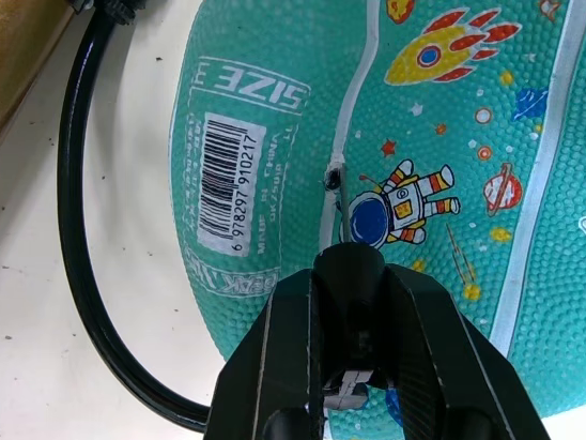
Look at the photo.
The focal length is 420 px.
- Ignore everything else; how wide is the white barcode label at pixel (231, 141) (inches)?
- About 0.5 inches
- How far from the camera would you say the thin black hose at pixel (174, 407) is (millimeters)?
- About 116 millimeters
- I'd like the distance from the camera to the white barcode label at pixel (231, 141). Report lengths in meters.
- About 0.100 meters
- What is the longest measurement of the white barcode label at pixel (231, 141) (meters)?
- About 0.033 meters
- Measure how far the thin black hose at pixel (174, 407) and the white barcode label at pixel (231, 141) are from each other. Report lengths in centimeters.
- About 7.4 centimeters
